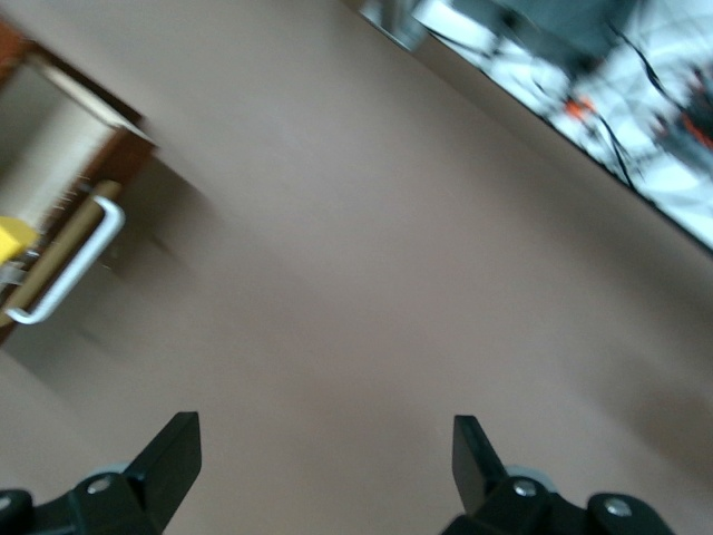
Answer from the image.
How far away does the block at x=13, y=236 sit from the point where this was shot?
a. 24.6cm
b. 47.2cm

b

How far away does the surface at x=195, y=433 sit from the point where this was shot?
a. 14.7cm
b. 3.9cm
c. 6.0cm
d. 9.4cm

a

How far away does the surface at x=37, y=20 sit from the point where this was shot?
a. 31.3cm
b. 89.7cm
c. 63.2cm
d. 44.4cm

c

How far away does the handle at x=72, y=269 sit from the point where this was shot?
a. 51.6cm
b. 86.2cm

a

